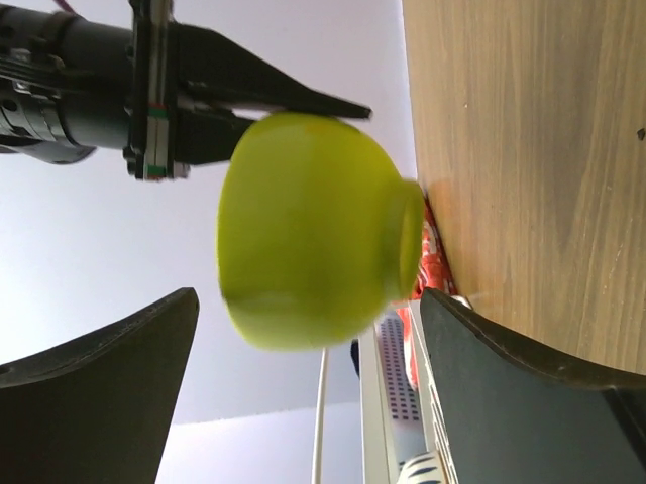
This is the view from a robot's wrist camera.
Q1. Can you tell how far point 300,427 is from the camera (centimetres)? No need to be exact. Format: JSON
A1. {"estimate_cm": 88}

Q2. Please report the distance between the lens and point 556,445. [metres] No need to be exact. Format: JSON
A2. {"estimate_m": 0.06}

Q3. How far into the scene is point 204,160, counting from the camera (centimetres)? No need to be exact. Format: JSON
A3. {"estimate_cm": 16}

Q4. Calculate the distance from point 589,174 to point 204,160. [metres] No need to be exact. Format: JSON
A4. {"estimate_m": 0.15}

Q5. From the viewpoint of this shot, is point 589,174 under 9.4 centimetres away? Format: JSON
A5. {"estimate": false}

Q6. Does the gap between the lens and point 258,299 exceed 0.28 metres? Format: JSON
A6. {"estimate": false}

